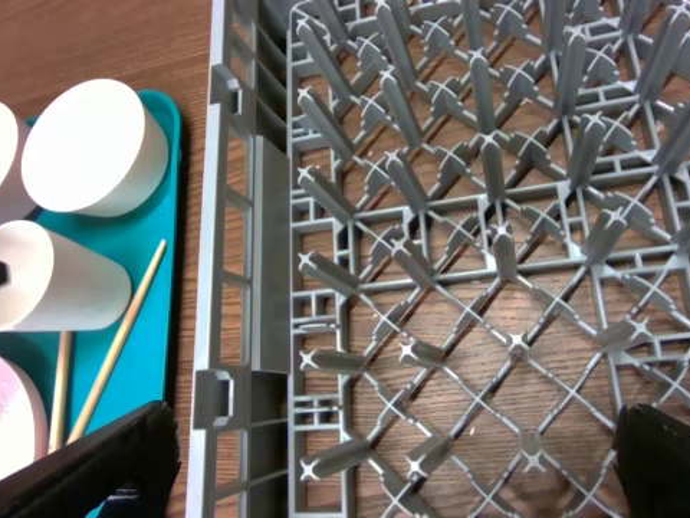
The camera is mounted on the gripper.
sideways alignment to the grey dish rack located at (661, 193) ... right: 0.167m
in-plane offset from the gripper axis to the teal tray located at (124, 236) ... left: 0.239m / down: 0.081m
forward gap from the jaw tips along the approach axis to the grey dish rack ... 0.214m
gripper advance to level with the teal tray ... 0.301m
